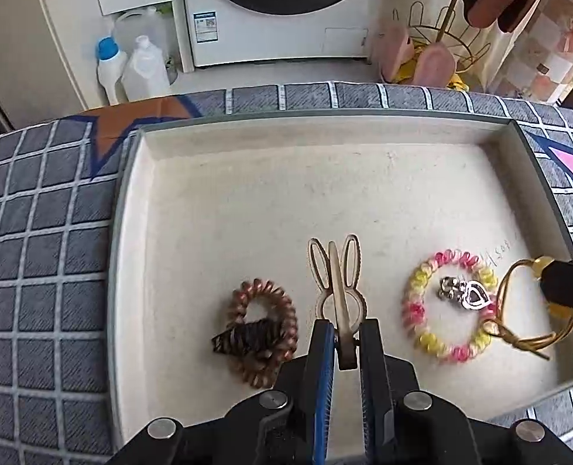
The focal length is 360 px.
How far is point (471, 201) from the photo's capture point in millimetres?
243

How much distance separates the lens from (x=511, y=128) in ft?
0.805

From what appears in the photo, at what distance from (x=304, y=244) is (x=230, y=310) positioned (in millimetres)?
65

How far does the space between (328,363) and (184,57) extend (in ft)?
3.945

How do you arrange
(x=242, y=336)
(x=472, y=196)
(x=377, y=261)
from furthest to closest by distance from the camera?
(x=472, y=196) → (x=377, y=261) → (x=242, y=336)

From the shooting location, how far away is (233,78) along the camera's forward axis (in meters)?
1.116

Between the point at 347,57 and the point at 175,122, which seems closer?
the point at 175,122

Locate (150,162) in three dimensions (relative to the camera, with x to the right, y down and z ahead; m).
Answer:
(-0.101, -0.050, 0.248)

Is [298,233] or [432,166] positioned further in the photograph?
[432,166]

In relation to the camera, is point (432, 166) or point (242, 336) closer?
point (242, 336)

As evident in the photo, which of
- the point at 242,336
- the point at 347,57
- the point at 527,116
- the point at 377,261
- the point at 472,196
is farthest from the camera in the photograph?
the point at 347,57

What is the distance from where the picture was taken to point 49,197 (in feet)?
0.819

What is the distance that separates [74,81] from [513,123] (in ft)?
3.049

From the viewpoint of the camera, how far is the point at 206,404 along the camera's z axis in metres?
0.184

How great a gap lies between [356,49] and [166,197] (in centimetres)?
106.1

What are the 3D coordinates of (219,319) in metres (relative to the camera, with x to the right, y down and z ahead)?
(-0.040, 0.050, 0.206)

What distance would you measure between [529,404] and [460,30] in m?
1.219

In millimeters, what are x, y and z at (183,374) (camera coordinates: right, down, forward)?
(-62, 80, 192)

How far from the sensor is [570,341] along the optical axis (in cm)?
18.7

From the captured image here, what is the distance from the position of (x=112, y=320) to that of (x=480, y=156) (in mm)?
291

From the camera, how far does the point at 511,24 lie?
2.232ft

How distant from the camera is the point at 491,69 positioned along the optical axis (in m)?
0.898

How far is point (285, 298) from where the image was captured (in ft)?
0.664
